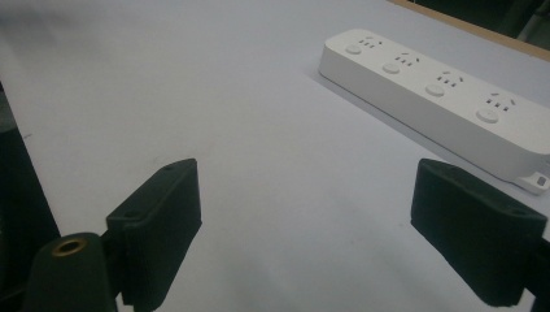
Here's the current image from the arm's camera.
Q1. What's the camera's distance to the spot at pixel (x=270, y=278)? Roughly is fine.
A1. 15 centimeters

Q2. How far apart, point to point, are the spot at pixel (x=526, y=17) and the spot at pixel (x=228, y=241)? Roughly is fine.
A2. 171 centimeters

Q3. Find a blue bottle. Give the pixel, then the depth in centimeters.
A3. not found

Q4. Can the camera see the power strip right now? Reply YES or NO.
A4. YES

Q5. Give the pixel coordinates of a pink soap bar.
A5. no pink soap bar visible

